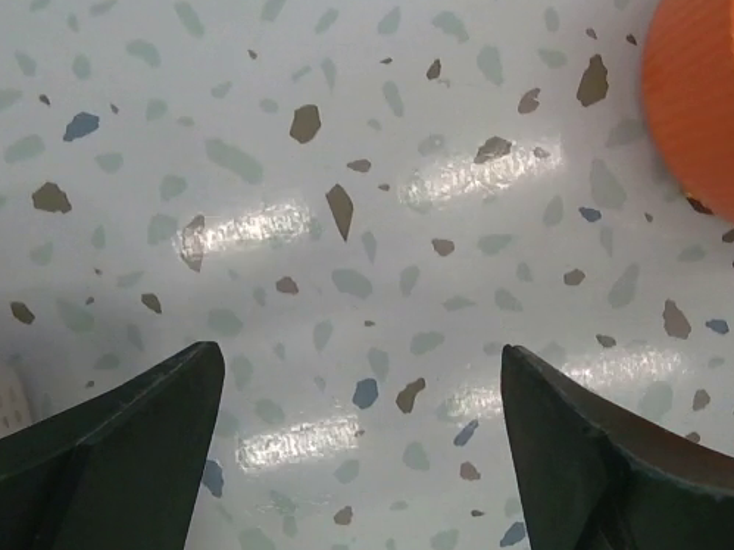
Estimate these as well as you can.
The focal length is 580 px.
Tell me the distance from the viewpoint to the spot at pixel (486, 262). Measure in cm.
It's roughly 27.8 cm from the lens.
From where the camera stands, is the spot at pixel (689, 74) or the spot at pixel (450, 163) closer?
The spot at pixel (689, 74), I think.
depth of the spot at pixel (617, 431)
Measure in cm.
Estimated at 8.7 cm.
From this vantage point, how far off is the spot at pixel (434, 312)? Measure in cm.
The camera is 28.1 cm from the spot at pixel (434, 312).
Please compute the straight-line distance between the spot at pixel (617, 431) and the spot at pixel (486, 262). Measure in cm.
Roughly 19.5 cm in a straight line.
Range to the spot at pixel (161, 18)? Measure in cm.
It's about 27.7 cm away.
